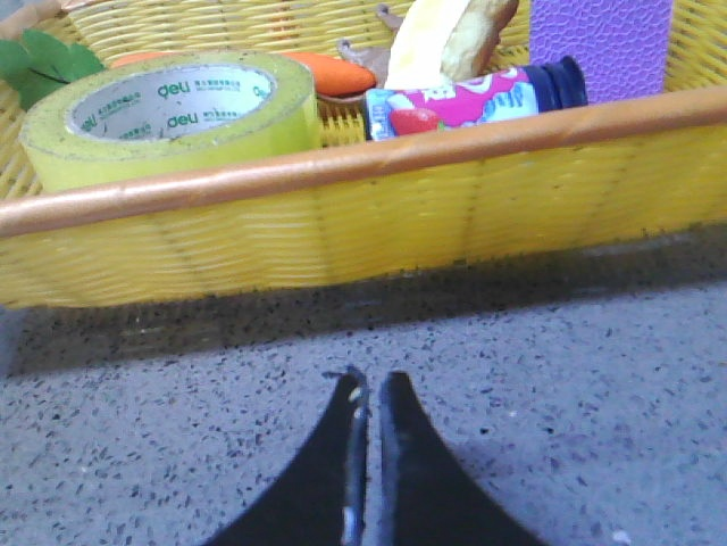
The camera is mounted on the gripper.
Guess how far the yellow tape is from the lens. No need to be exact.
26 cm
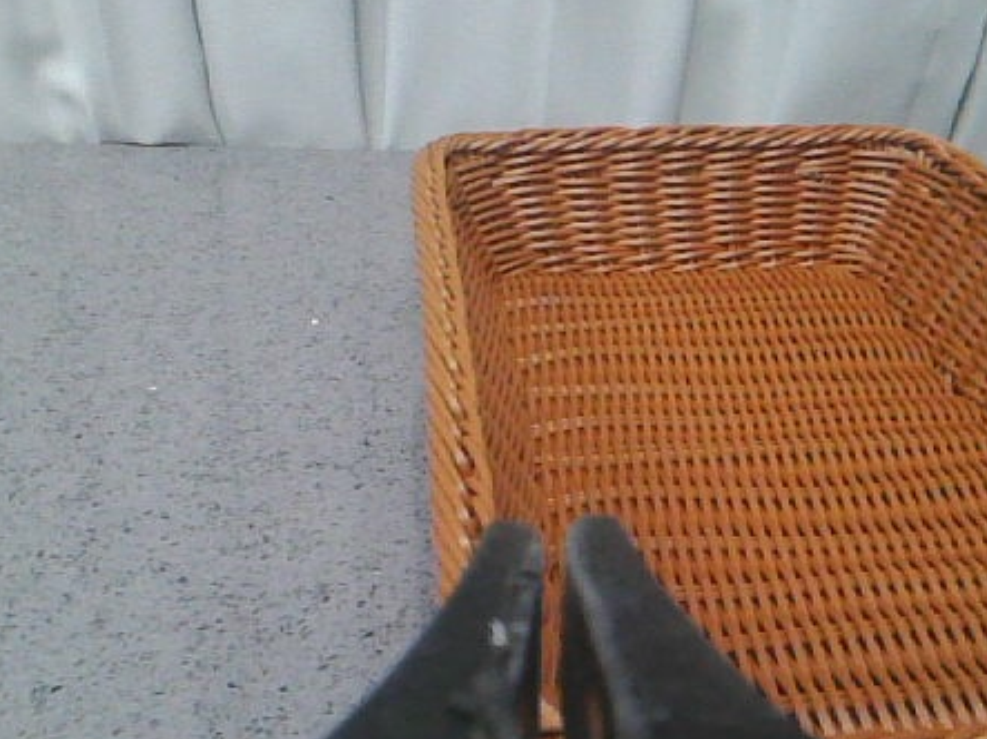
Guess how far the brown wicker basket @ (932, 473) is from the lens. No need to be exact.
37 cm
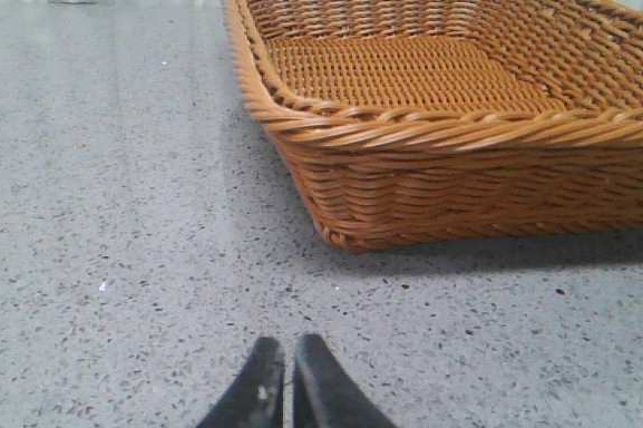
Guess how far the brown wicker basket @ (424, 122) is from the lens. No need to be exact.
17 cm
